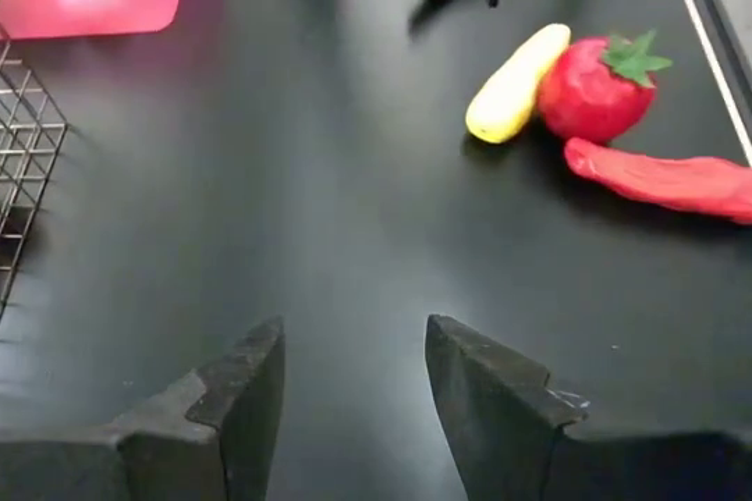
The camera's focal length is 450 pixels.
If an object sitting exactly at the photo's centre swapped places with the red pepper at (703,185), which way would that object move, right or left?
right

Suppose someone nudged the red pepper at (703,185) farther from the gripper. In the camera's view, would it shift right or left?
right

